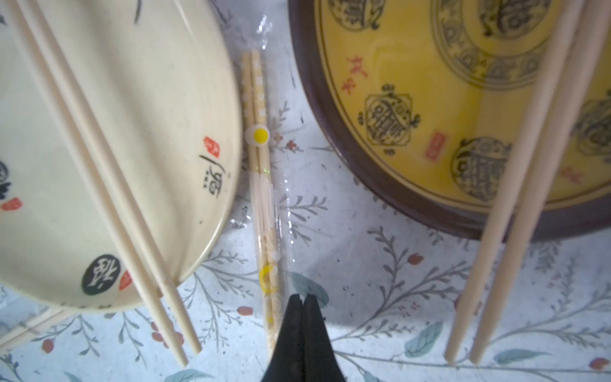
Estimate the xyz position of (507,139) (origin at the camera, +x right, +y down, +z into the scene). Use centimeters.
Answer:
(7.8, -1.7, 8.1)

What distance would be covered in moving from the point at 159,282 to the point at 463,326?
4.46 inches

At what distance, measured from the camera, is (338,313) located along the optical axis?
10.6 cm

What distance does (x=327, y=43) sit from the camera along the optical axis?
75 millimetres

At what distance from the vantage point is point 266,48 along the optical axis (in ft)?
0.29

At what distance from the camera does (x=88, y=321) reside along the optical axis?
121 millimetres

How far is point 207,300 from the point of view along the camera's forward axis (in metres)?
0.11

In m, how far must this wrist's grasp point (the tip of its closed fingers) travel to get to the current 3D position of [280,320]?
0.02

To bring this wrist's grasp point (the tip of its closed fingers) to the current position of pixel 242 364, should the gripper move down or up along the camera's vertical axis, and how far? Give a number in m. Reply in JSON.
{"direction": "down", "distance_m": 0.040}

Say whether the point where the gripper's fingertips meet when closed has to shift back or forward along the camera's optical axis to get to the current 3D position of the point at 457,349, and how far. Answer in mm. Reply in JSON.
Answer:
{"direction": "back", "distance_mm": 19}

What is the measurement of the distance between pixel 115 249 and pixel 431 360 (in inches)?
6.47

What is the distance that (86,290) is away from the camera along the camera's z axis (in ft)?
0.32

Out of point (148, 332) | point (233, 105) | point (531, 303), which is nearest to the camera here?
point (233, 105)

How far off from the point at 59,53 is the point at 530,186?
0.16 meters

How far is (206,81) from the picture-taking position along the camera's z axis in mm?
82

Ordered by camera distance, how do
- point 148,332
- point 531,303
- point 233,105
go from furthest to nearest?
point 148,332 → point 531,303 → point 233,105

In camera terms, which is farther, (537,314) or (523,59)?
(537,314)

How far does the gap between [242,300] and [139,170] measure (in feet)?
0.25

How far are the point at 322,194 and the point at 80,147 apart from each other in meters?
0.09

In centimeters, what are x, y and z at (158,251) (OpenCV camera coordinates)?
(-5.7, 2.4, 8.4)

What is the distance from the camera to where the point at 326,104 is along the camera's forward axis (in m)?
0.07

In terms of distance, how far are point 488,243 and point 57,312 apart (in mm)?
208

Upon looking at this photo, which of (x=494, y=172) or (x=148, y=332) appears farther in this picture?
(x=148, y=332)

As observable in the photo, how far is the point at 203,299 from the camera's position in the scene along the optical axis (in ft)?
0.36

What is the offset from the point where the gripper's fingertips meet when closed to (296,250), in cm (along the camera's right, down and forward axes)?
(-0.4, -2.3, 0.6)

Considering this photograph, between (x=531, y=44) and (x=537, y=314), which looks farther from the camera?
(x=537, y=314)

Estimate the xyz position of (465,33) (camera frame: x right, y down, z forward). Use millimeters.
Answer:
(59, -52, 77)
